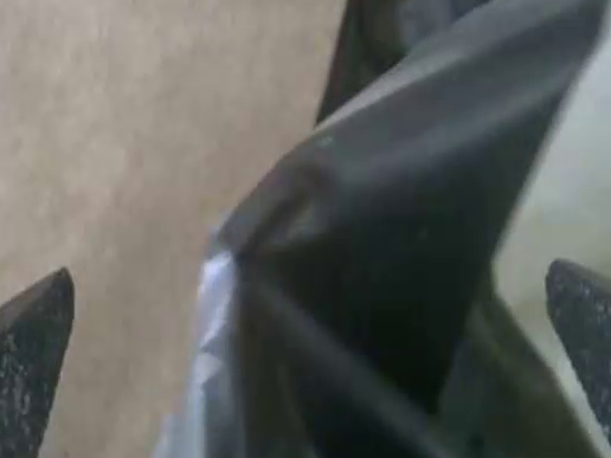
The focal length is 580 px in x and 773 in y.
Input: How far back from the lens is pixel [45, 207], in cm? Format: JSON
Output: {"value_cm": 62.8}
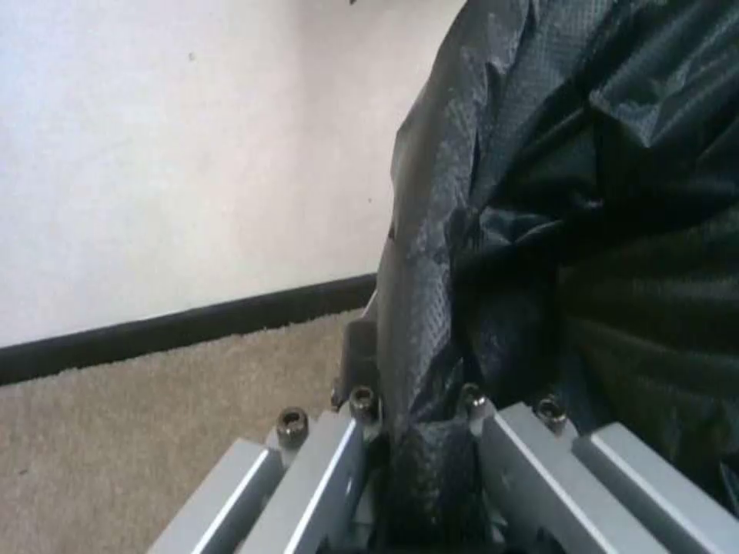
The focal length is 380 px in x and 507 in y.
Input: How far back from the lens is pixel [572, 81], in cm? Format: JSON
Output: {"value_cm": 12.4}
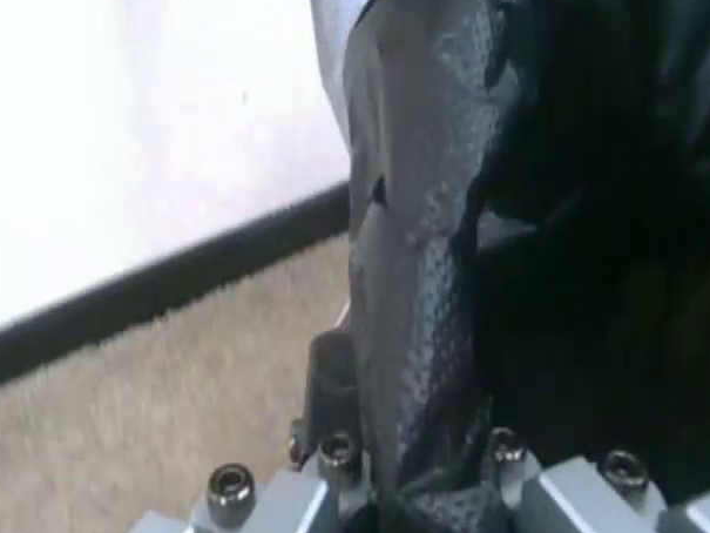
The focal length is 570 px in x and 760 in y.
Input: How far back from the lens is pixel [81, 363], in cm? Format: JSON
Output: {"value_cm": 59.7}
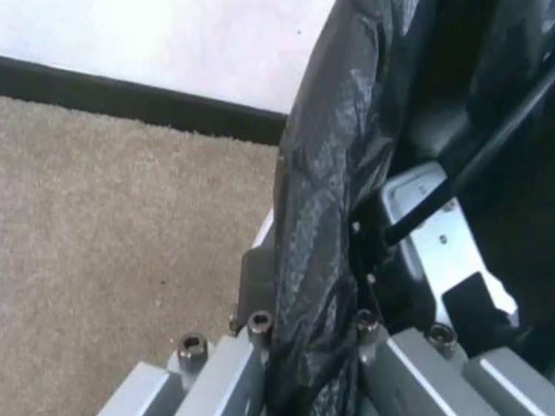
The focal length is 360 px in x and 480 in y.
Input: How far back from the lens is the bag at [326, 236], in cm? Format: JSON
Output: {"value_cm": 10.1}
